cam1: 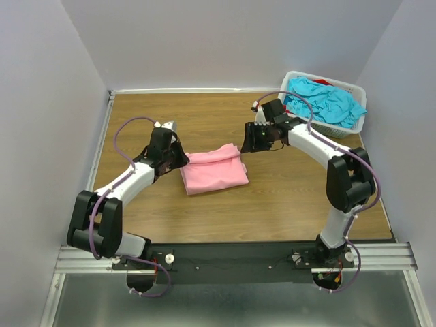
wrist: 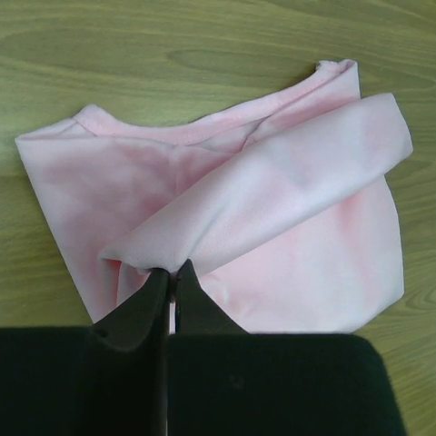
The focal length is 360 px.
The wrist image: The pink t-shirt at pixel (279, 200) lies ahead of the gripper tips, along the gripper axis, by four centimetres.
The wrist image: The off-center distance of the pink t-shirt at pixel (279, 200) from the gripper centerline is five centimetres right.
